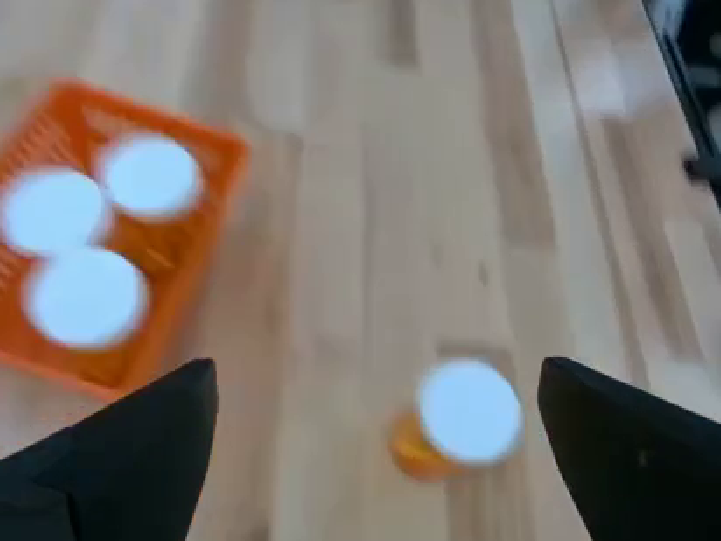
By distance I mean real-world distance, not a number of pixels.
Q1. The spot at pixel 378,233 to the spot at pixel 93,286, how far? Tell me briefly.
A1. It comes to 18.2 centimetres.

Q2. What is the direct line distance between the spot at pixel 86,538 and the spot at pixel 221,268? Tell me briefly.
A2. Just about 27.2 centimetres.

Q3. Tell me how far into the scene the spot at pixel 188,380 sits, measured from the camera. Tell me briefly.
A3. About 9.2 centimetres from the camera.

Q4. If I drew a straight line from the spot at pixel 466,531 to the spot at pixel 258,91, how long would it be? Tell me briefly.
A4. Just about 30.9 centimetres.

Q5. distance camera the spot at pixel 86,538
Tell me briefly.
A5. 6.0 centimetres or so.

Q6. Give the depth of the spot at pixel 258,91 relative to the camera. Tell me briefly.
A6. Its depth is about 40.0 centimetres.

